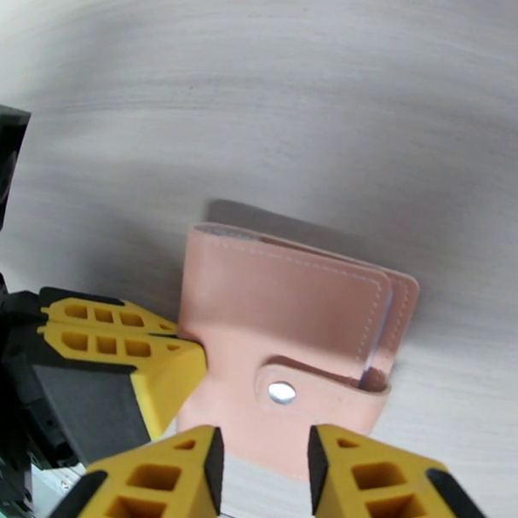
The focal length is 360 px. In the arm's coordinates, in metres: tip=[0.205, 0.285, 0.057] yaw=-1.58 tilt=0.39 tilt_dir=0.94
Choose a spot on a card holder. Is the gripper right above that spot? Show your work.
Card holder: pixel (307, 322)
Going straight down, the gripper lands at: (310, 378)
Error right in the image ≈ -0.001 m
Error up in the image ≈ 0.021 m
Image right, in the arm's axes = (cos(yaw), sin(yaw)) = (cos(-1.58), sin(-1.58)) = (-0.009, -1.000)
Image up, in the arm's axes = (-sin(yaw), cos(yaw)) = (1.000, -0.009)
Move = error right × image right + error up × image up = -0.001 × (-0.009, -1.000) + 0.021 × (1.000, -0.009) = (0.021, 0.001) m
Goal = tip + move = (0.205, 0.285) + (0.021, 0.001) = (0.226, 0.286) m
Length of the move = √(0.021² + 0.001²) = 0.021 m
Lined up (within 0.02 m)? 0.021 ≥ 0.02, so no
